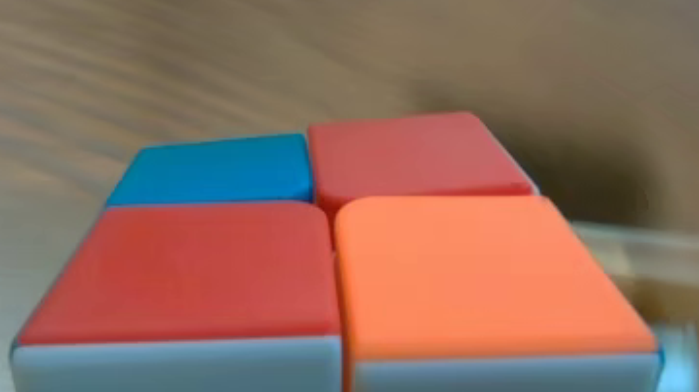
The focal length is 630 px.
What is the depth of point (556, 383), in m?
0.052
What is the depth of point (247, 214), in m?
0.071
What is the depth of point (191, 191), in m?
0.077
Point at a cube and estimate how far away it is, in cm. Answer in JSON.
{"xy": [175, 359], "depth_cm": 5.1}
